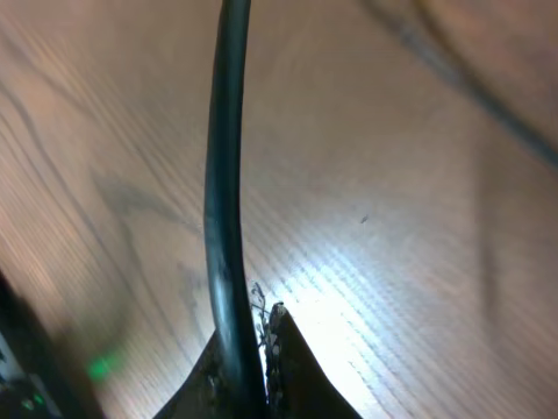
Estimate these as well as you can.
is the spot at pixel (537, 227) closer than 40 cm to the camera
Yes.
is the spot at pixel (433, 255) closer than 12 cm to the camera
No.
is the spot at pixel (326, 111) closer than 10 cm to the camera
No.
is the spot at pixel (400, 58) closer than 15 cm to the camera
No.
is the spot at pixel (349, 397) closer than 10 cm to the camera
No.
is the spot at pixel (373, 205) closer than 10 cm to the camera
No.
